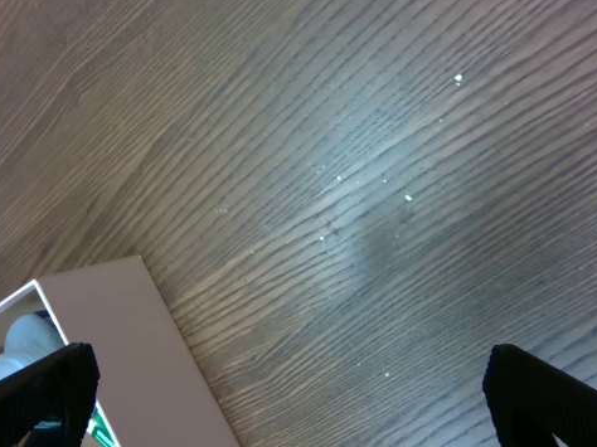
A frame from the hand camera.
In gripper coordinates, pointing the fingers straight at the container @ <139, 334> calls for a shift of 4.4 in left and 5.4 in down.
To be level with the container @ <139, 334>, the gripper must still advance 6.8 in.
